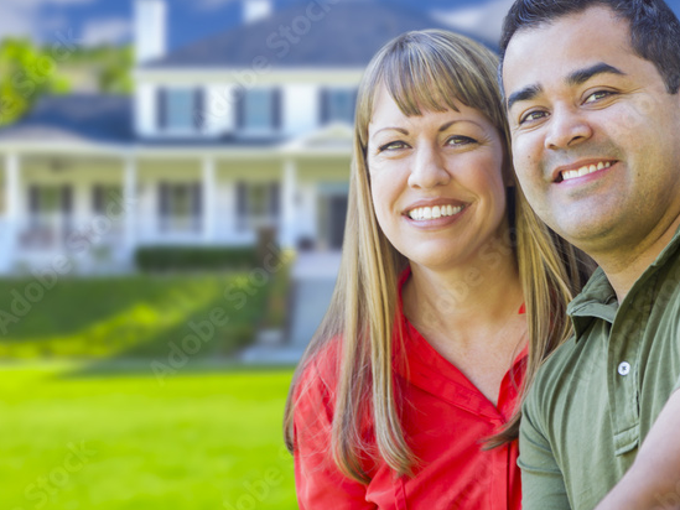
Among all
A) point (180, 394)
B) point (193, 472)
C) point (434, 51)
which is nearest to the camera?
point (434, 51)

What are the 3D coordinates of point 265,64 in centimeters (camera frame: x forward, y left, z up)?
(2547, 198, 505)

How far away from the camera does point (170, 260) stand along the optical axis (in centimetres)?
2332

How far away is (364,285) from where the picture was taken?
2822mm

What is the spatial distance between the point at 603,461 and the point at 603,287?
0.41 metres

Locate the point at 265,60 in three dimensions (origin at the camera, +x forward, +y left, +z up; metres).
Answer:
(25.57, 1.98, 5.20)

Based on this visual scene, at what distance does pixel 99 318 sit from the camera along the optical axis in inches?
743

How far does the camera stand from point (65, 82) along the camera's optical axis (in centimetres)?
4346

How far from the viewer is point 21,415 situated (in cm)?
1042

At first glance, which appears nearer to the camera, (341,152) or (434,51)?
(434,51)

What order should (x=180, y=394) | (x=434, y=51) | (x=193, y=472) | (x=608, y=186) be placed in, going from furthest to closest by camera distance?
(x=180, y=394) > (x=193, y=472) > (x=434, y=51) > (x=608, y=186)

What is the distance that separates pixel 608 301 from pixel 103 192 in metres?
26.0

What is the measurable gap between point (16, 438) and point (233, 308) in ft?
32.7

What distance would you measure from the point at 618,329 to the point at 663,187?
0.31 m

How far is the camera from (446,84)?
2.55 meters

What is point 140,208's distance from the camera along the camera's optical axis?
2690 cm

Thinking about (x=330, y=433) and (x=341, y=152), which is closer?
(x=330, y=433)

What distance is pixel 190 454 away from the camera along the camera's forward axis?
8.03m

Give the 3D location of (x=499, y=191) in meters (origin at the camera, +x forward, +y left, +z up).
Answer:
(2.65, -0.44, 0.18)

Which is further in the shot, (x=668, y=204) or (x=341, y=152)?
(x=341, y=152)

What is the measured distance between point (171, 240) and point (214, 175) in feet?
8.50

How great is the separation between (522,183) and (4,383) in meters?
12.4

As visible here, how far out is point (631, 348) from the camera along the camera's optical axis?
6.42 feet
